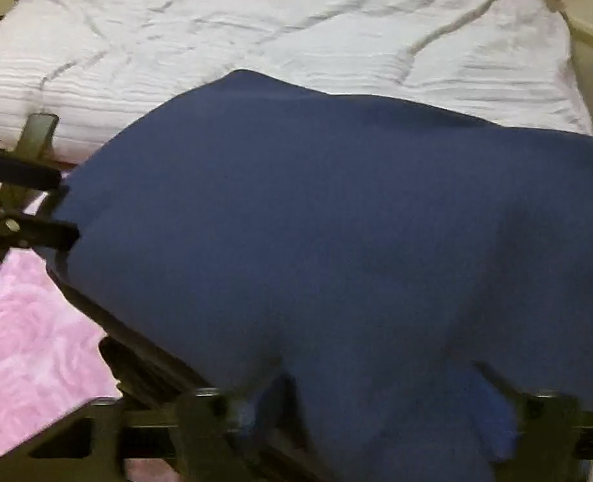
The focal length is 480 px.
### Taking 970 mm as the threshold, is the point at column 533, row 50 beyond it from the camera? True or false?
False.

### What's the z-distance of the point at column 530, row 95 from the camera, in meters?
Around 0.591 m.

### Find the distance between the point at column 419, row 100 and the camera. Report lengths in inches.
Around 22.7 in.

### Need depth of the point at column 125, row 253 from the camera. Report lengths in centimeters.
Around 24.5 cm.

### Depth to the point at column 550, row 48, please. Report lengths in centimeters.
Around 71.9 cm.

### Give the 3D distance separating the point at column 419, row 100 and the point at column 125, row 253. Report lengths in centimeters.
Around 45.0 cm.

